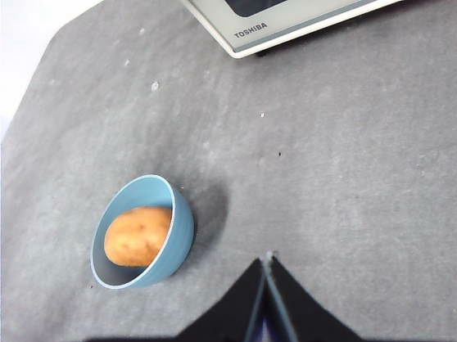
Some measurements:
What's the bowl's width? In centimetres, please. 11.7 cm.
